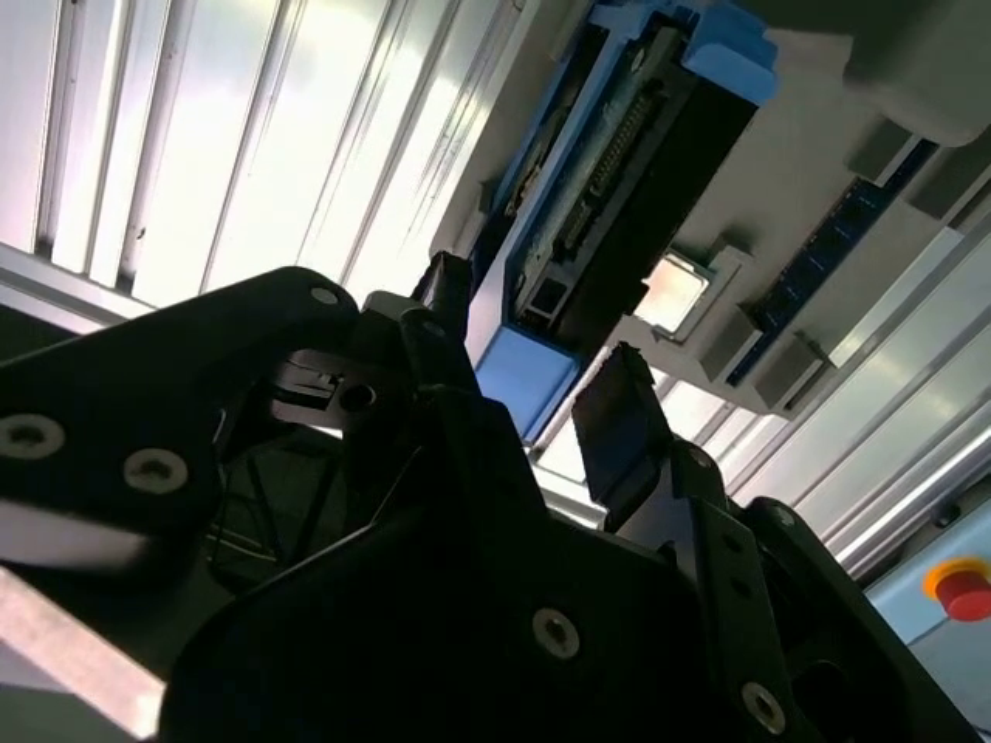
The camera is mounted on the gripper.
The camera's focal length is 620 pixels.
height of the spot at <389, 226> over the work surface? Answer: 0.0 centimetres
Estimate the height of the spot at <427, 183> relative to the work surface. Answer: 0.0 centimetres
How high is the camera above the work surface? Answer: 28.6 centimetres
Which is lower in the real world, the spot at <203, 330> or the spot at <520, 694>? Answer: the spot at <203, 330>
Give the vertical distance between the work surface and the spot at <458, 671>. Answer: 24.9 centimetres
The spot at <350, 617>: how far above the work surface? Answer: 24.6 centimetres
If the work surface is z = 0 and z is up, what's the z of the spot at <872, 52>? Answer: 14.0 centimetres
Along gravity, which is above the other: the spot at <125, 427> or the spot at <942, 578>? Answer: the spot at <125, 427>
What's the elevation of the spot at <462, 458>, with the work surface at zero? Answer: 22.3 centimetres
